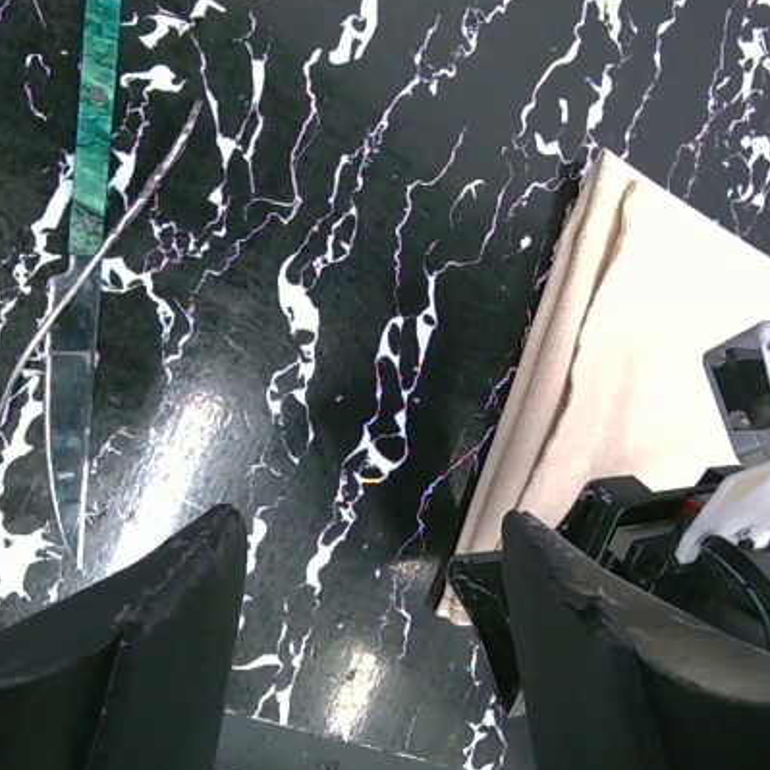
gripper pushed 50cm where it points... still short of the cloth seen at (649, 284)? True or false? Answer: false
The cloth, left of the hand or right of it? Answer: right
